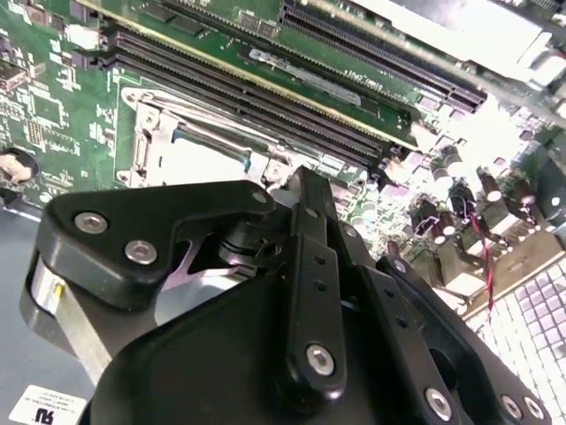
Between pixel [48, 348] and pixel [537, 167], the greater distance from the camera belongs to pixel [48, 348].
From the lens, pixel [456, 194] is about eighteen centimetres away.
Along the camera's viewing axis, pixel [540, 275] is sixteen centimetres out.
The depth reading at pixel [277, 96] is sixteen centimetres.
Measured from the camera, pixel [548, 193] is seventeen centimetres away.
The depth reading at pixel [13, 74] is seventeen centimetres.
